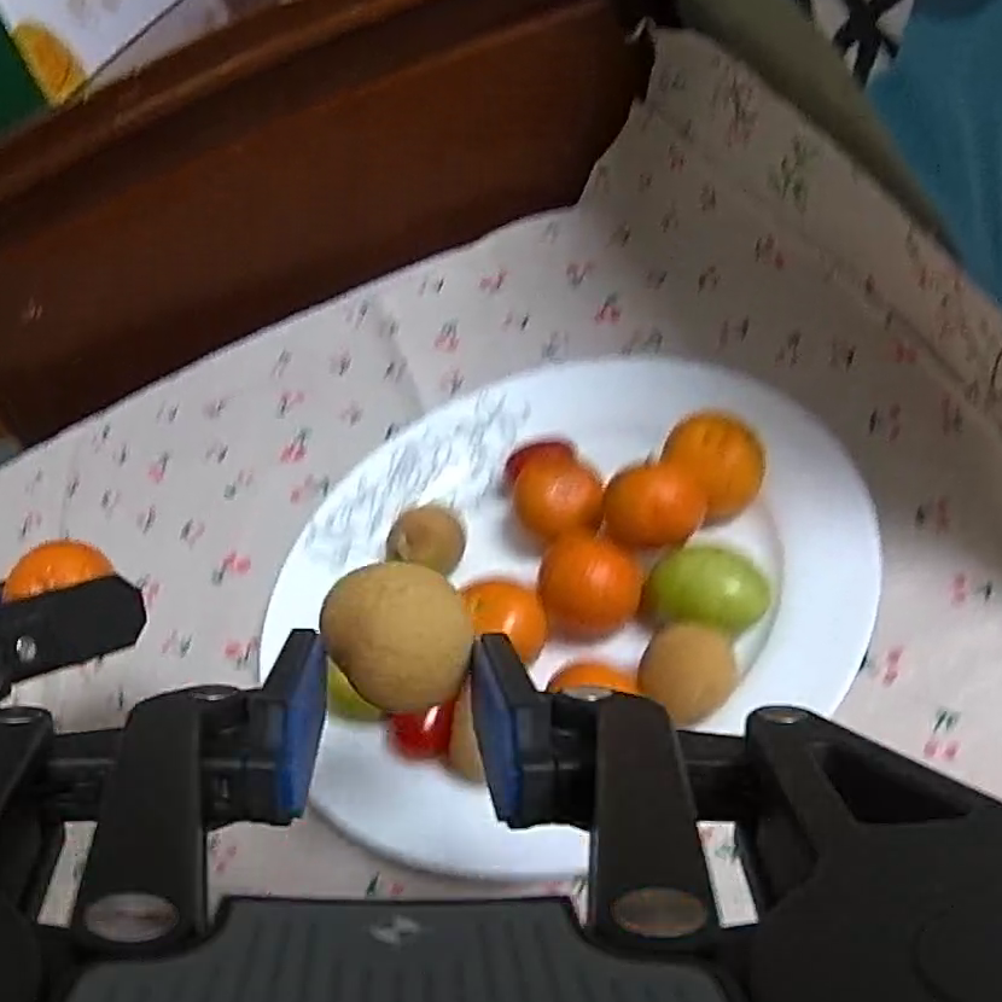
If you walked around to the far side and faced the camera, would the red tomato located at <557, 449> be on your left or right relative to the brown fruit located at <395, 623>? left
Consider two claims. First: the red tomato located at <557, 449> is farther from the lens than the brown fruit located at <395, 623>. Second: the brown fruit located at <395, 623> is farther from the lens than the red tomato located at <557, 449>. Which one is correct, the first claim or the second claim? the first claim
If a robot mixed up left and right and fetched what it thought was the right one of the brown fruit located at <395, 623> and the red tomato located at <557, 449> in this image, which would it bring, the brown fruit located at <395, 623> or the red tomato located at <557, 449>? the brown fruit
